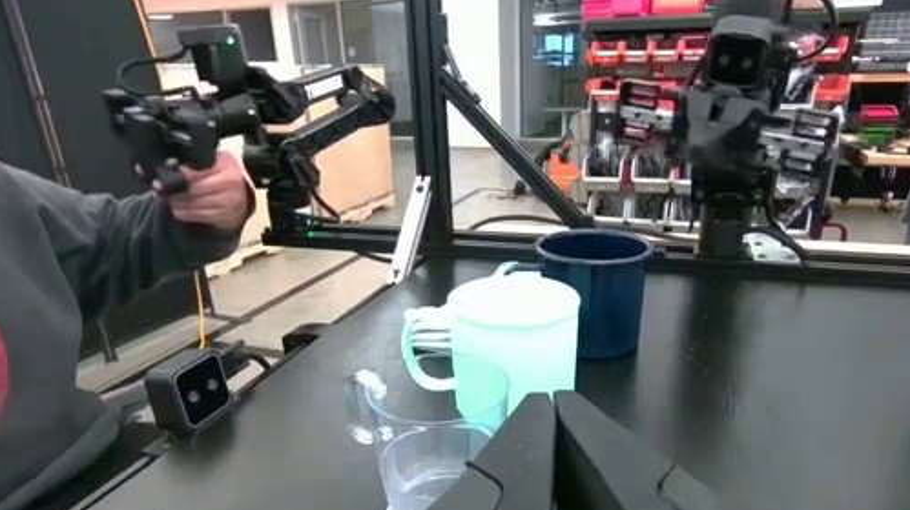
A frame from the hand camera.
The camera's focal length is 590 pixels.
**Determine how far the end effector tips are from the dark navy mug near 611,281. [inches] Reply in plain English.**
Right now, the dark navy mug near 611,281 is 14.8 in from the gripper tips.

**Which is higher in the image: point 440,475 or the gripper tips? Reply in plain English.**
In the image, the gripper tips appear higher than point 440,475.

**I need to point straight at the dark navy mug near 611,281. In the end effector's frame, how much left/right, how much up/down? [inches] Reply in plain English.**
In the gripper frame, pointing the fingers straight at the dark navy mug near 611,281 calls for a shift of 3.3 in to the right and 3.4 in down.

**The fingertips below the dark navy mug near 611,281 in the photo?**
Yes.

